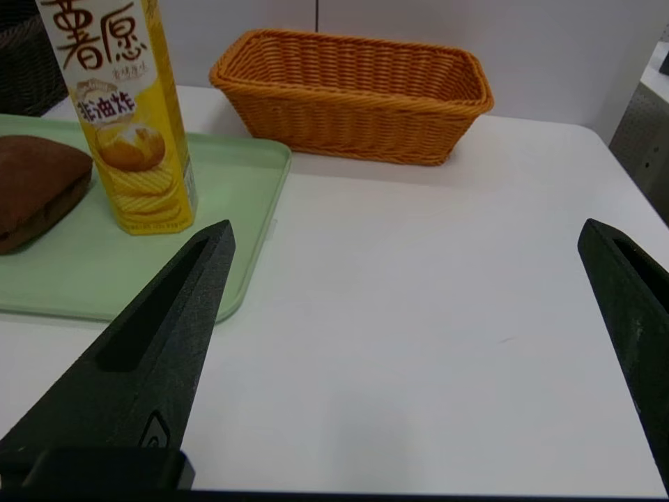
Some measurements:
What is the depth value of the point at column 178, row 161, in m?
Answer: The depth is 0.373 m.
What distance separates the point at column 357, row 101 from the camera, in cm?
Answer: Maybe 43.7 cm.
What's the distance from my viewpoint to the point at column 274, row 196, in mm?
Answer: The depth is 443 mm.
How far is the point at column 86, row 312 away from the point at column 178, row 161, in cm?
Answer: Approximately 13.3 cm.
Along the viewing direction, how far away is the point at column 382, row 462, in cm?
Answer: Its depth is about 25.7 cm.
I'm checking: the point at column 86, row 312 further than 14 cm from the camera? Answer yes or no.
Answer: Yes
